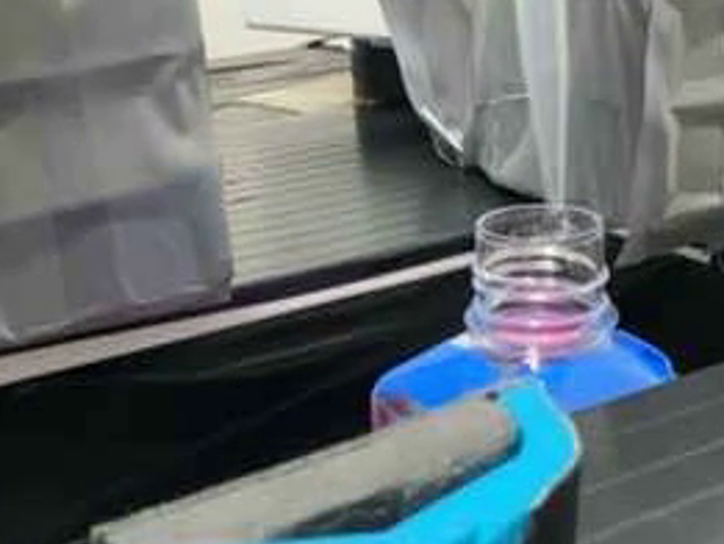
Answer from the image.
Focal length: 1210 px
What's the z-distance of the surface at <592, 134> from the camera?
41.6 cm
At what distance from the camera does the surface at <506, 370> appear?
30.9 cm
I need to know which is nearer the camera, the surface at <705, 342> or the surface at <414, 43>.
the surface at <414, 43>
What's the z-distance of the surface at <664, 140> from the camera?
40.1 cm
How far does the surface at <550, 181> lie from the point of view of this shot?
43.6 cm
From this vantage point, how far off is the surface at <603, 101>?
40.9 cm
